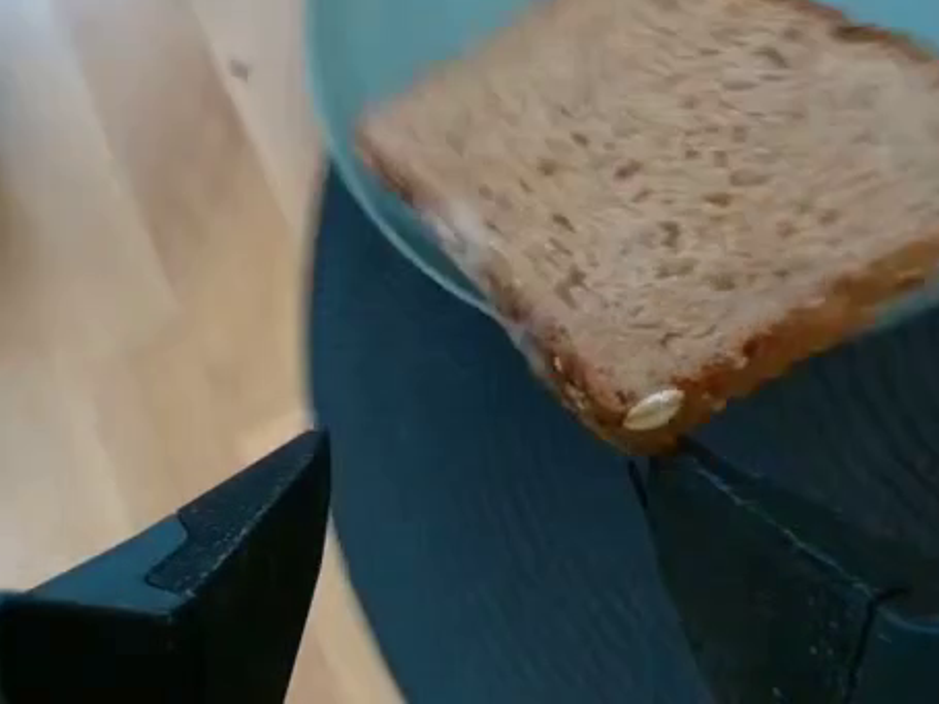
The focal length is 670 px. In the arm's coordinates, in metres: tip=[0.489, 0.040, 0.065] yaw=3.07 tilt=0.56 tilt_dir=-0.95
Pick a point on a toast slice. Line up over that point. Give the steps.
Toast slice: pixel (702, 168)
Where the gripper would land: (554, 431)
Offset right in the picture ~ 0.036 m
Offset up in the picture ~ 0.048 m
Picture right, in the arm's axes = (cos(yaw), sin(yaw)) = (cos(3.07), sin(3.07)) = (-0.997, 0.072)
Picture up, in the arm's axes = (-sin(yaw), cos(yaw)) = (-0.072, -0.997)
Move = offset right * picture right + offset up * picture up = 0.036 * (-0.997, 0.072) + 0.048 * (-0.072, -0.997) = (-0.039, -0.045) m
Target = tip + move = (0.489, 0.040) + (-0.039, -0.045) = (0.450, -0.005) m
Distance to move = sqrt((-0.039)**2 + (-0.045)**2) = 0.060 m
Lined up before moving (within 0.02 m)? 0.060 >= 0.02, so no
